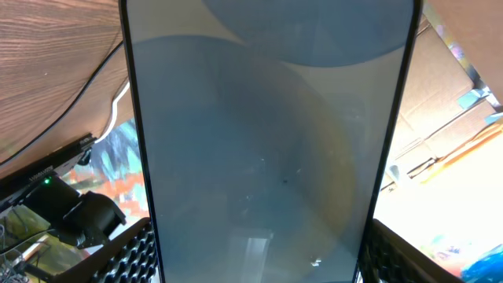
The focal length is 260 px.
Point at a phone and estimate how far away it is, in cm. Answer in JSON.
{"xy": [268, 78], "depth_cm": 7.0}
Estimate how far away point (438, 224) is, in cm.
98.3
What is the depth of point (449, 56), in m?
0.749
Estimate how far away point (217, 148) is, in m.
0.078
